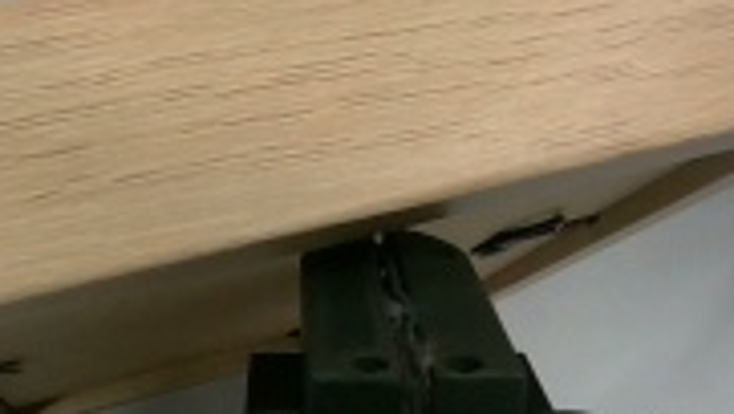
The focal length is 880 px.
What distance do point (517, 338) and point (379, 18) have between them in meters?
0.136

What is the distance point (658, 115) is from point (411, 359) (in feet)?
0.116

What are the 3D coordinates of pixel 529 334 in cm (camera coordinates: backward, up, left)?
(-20.7, -3.0, -3.7)

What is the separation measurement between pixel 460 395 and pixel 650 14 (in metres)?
0.046

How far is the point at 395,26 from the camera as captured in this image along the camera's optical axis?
0.083 metres

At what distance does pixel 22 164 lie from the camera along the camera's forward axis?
0.072m

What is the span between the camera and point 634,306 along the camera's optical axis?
0.217 meters

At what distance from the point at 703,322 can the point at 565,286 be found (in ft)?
0.110

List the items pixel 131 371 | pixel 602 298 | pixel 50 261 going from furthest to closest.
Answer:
pixel 602 298, pixel 131 371, pixel 50 261

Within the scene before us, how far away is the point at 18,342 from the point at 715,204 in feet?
0.655

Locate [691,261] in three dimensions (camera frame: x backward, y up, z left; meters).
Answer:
(-0.228, -0.014, -0.081)

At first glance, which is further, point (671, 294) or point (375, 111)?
point (671, 294)

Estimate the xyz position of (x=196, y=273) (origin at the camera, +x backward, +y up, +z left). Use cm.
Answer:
(-8.0, -0.6, 1.6)

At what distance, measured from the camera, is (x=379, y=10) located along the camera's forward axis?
0.083m

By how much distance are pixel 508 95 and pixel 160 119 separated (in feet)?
0.105

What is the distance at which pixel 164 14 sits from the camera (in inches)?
3.05

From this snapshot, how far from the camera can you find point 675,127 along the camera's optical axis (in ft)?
0.291

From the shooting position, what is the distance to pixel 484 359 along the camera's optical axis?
0.074 metres

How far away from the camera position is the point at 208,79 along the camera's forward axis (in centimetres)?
7.7

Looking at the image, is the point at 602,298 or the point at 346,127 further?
the point at 602,298

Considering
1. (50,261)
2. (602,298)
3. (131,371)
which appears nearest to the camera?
(50,261)

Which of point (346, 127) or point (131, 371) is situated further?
point (131, 371)

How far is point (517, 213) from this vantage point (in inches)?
4.04
